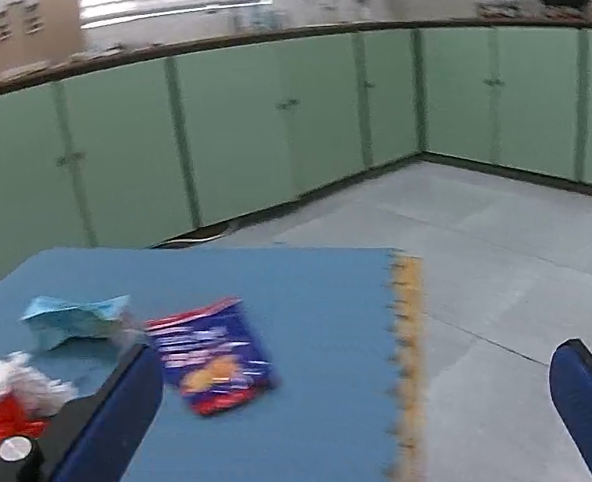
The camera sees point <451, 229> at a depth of 5.8 ft.
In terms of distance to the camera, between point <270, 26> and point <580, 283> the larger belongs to point <270, 26>.
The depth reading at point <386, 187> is 7.4 ft.
